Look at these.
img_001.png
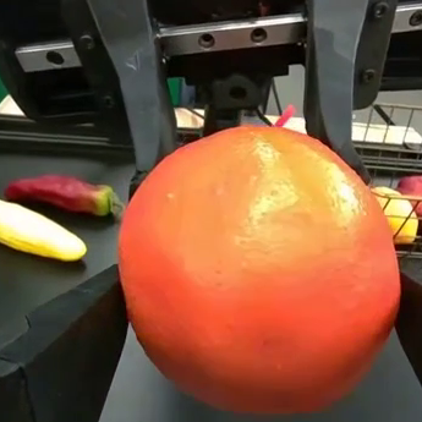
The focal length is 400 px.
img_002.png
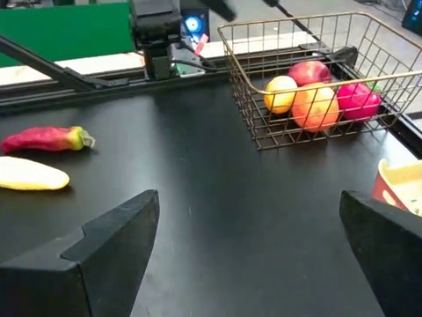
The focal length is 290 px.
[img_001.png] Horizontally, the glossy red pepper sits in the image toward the left.
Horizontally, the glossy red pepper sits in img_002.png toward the left.
